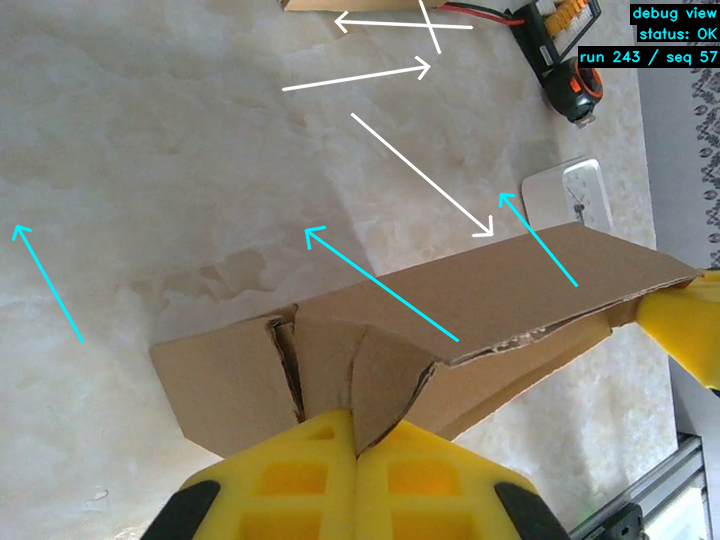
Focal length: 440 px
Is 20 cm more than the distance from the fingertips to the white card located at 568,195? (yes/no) No
